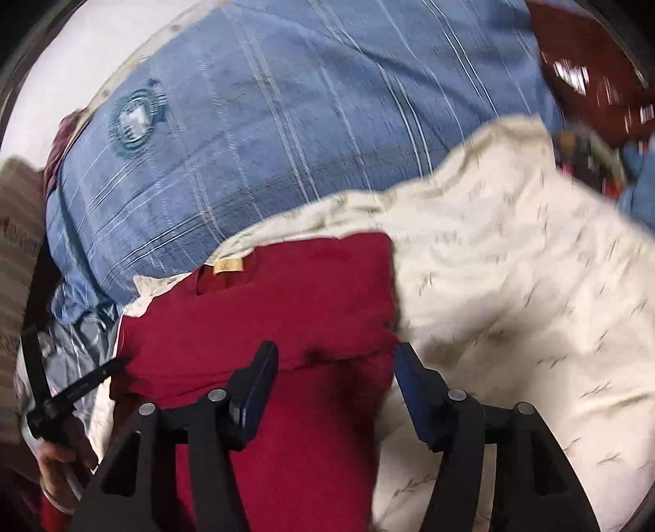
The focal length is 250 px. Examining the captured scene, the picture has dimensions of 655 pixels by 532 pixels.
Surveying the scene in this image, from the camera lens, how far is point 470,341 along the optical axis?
0.141 m

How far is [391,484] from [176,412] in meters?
0.116

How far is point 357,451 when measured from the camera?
12.1cm

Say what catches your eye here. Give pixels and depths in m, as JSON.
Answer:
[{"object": "cream cloth", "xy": [512, 307], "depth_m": 0.139}]

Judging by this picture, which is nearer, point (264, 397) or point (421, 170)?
point (264, 397)

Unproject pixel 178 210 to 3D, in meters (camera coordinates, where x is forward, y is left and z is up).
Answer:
(0.334, 0.243, 0.111)

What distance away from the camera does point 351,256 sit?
0.222 meters

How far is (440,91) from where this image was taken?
228mm

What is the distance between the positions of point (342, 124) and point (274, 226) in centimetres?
16.2

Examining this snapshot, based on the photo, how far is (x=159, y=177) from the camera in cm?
31.4

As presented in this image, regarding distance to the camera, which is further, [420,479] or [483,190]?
[483,190]

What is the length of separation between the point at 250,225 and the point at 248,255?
1.79 inches

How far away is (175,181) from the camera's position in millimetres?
317

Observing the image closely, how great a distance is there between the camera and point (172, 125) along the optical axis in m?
0.276

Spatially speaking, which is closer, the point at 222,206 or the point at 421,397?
the point at 421,397

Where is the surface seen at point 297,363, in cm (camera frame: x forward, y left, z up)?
(16.4, 2.4, -5.6)

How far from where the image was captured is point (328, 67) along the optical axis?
9.13 inches

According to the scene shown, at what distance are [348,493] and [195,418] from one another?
0.335ft
